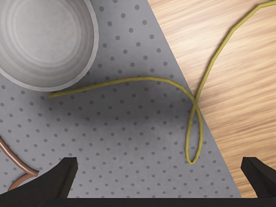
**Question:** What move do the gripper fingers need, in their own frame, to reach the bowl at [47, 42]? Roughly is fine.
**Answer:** left 76 millimetres, up 48 millimetres, forward 72 millimetres

